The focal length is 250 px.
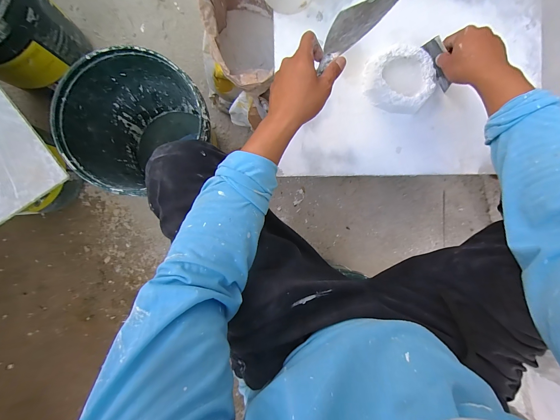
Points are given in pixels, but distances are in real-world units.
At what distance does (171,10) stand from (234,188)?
3.151ft

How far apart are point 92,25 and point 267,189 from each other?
1.08 m

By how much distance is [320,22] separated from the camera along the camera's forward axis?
0.53 m

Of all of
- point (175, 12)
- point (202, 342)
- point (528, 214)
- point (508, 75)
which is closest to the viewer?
point (202, 342)

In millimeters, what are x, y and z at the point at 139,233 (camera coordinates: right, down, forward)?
(-484, 82, 857)

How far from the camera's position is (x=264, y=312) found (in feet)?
1.06

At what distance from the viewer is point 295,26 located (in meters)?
0.52

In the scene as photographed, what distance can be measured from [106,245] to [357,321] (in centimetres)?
85.8

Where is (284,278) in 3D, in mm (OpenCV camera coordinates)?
(6, 91, 331)

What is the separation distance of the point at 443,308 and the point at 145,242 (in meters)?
0.86

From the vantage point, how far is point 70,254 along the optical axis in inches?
35.08

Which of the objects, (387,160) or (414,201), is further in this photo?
(414,201)

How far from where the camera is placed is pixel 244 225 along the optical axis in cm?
30.3

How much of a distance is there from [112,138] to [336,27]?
0.65 meters

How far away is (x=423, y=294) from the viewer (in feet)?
1.39

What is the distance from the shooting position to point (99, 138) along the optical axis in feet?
2.17

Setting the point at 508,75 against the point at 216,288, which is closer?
the point at 216,288

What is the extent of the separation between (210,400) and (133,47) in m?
0.66

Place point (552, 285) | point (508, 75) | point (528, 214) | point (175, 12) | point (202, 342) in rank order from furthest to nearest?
point (175, 12) > point (508, 75) > point (528, 214) > point (552, 285) > point (202, 342)

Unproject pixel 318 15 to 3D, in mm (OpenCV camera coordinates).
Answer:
(83, -417, 533)

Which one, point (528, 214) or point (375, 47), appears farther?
point (375, 47)

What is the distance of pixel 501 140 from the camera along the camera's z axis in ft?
1.12

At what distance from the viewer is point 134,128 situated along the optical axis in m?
0.79
